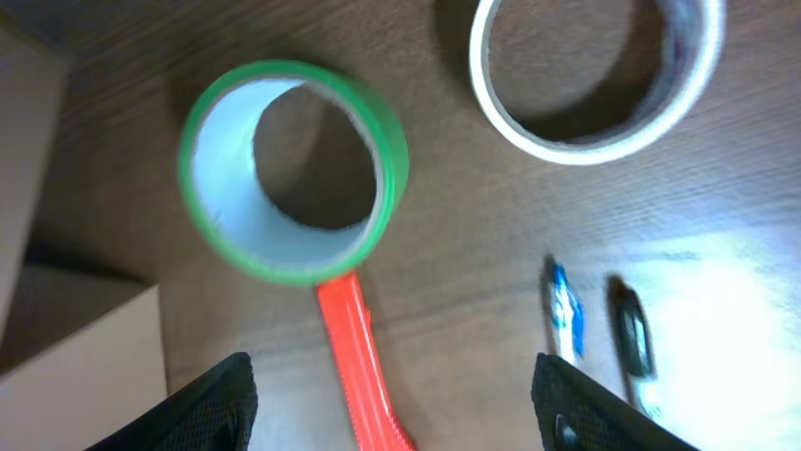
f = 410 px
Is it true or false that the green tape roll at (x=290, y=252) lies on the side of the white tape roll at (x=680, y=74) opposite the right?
true
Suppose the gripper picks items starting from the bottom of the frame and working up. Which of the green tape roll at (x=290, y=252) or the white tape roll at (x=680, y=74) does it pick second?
the white tape roll
